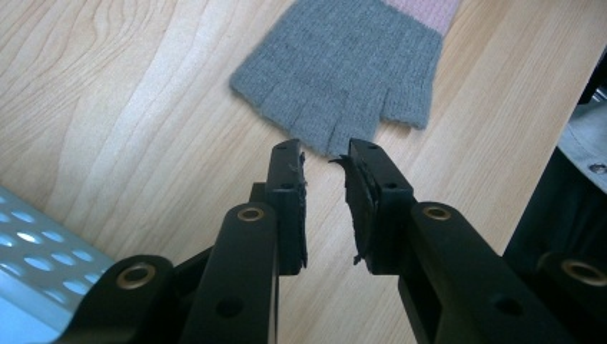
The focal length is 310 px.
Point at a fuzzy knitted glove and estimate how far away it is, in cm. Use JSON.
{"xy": [338, 69], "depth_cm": 18.6}
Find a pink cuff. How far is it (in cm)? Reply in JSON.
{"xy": [433, 16], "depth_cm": 20.2}
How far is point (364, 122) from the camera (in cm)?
18.5
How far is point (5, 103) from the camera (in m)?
0.16
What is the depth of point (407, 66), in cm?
19.4
